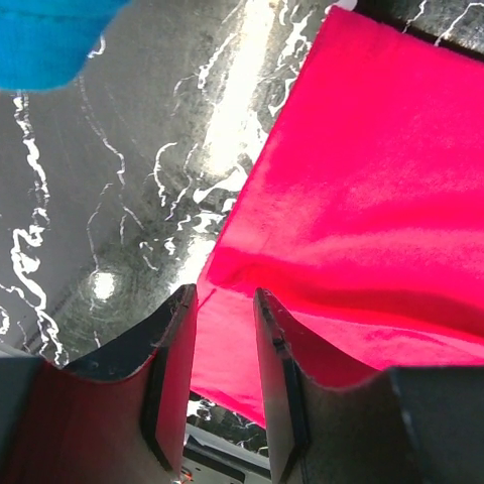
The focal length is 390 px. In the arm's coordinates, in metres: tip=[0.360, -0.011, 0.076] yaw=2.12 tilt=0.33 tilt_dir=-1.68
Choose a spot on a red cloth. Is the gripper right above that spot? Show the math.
Red cloth: pixel (391, 216)
Spot straight below the gripper: (260, 208)
Offset right in the picture: about 0.061 m
Offset up in the picture: about 0.008 m (measured parallel to the ground, though from here the point appears below the landing spot)
Picture right, in the arm's axes = (cos(yaw), sin(yaw)) = (cos(2.12), sin(2.12)) = (-0.522, 0.853)
Picture up, in the arm's axes = (-sin(yaw), cos(yaw)) = (-0.853, -0.522)
Move = offset right * picture right + offset up * picture up = 0.061 * (-0.522, 0.853) + 0.008 * (-0.853, -0.522) = (-0.039, 0.048) m
New position = tip + move = (0.360, -0.011) + (-0.039, 0.048) = (0.321, 0.037) m
Distance to move = sqrt((-0.039)^2 + 0.048^2) = 0.062 m
Lined up (within 0.02 m)? 0.062 >= 0.02, so no
